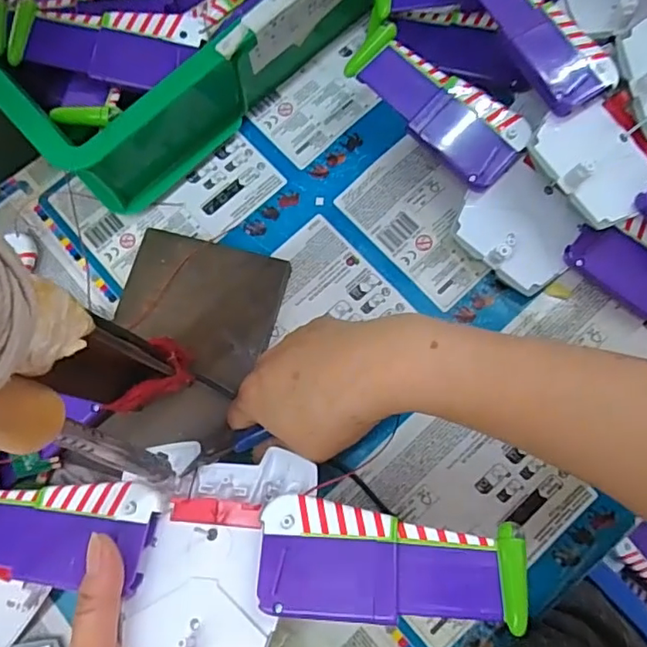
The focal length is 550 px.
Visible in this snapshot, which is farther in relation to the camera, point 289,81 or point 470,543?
point 289,81

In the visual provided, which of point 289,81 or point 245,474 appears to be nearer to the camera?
point 245,474

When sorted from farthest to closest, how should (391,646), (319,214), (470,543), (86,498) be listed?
1. (319,214)
2. (391,646)
3. (86,498)
4. (470,543)

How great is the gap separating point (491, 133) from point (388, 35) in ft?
0.30

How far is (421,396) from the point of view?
250mm

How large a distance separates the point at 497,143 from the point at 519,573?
241mm

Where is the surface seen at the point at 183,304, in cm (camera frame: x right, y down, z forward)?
(-9.0, -1.2, 35.8)

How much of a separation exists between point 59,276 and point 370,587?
0.29 m

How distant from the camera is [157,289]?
0.36m

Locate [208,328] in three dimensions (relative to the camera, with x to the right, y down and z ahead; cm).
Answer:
(-7.4, 0.3, 35.5)

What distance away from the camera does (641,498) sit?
23.9cm

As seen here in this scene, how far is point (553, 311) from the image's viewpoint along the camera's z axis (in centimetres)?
35.2

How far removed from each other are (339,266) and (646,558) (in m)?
0.45

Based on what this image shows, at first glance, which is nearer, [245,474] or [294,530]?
[294,530]

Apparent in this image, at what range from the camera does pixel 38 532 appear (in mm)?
283

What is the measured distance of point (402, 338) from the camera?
0.26 m

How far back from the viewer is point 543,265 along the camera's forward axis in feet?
1.14

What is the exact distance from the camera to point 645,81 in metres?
0.32

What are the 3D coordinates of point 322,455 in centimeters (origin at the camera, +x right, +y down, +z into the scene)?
(-0.1, 6.8, 28.6)

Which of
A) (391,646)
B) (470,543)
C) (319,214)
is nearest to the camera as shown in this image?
(470,543)

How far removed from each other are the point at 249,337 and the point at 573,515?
0.22 meters

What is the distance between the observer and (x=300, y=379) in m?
0.28
